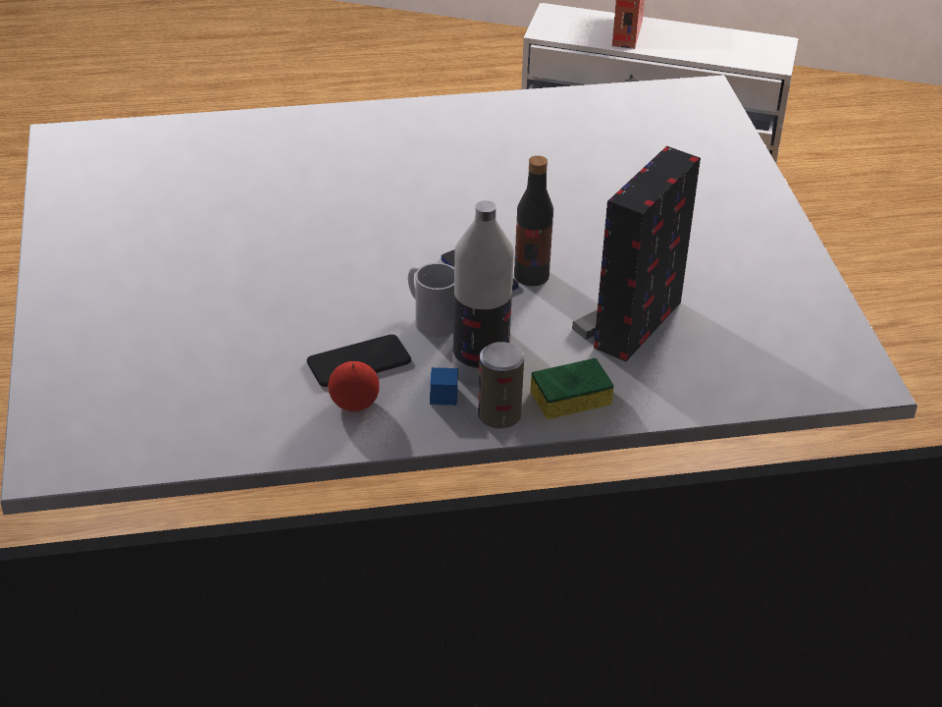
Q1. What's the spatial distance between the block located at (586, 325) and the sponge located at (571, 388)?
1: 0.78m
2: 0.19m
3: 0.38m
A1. 2

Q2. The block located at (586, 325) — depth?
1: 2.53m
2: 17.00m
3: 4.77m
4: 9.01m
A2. 1

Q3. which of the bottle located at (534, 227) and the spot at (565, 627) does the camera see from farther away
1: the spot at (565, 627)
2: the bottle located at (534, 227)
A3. 2

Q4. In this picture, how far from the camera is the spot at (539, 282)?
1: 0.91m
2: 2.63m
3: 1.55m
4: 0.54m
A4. 2

